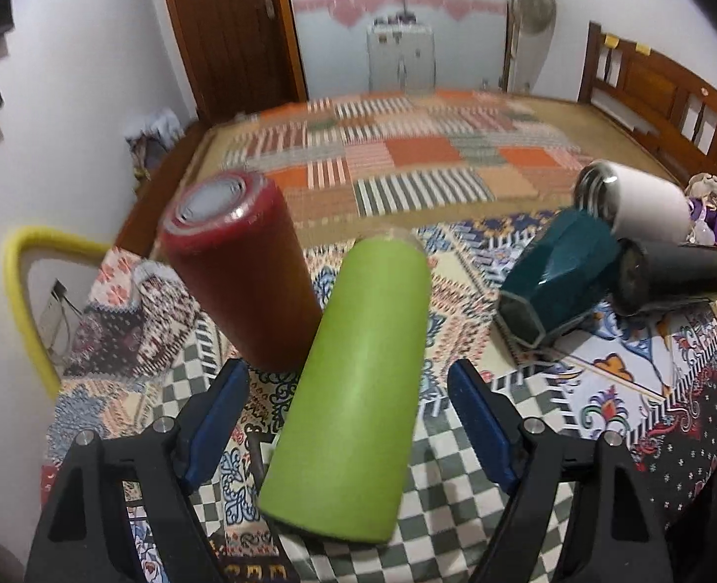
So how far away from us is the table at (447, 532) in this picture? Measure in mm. 121
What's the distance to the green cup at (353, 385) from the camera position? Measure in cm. 12.3
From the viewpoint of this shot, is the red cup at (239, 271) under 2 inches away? No
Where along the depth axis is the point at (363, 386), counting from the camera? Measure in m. 0.123
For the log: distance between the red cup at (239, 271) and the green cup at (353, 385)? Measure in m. 0.065
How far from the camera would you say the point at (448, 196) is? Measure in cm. 57.8
